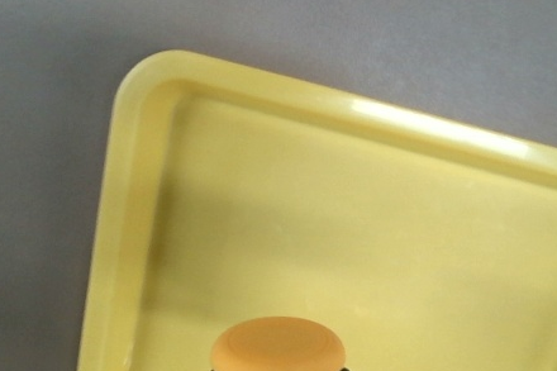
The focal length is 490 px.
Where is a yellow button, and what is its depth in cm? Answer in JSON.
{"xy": [276, 357], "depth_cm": 14.1}
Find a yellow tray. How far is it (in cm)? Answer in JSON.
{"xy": [490, 272], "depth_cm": 31.0}
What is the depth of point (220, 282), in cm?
31.3
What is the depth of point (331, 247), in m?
0.306
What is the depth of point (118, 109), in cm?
26.1
